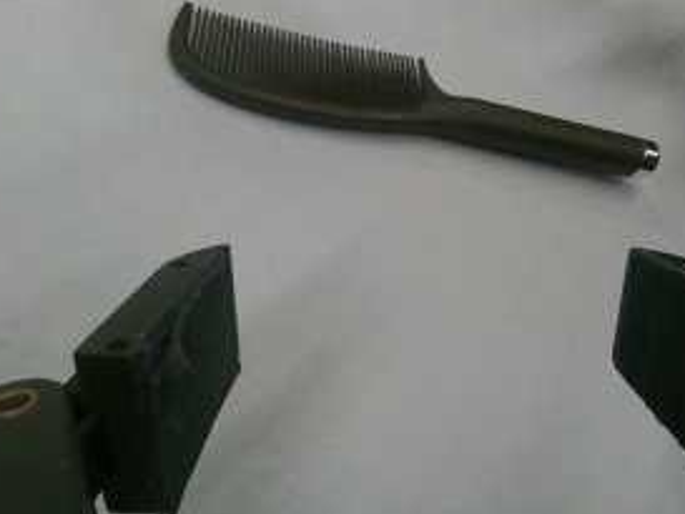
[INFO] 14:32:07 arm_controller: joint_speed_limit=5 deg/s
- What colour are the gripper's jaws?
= The gripper's jaws are very dark, close to black.
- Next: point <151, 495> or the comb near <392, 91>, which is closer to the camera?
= point <151, 495>
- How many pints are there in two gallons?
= There are 16 pints in two gallons.
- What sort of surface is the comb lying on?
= It is lying on a plain, pale grey or white surface.
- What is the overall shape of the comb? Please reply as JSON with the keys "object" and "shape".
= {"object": "comb", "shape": "long and narrow, with a curved back"}
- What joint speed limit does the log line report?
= The log line reports a joint speed limit of 5 deg/s.
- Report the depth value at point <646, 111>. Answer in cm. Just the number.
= 30.9
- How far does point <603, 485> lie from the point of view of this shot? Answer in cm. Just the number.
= 17.1
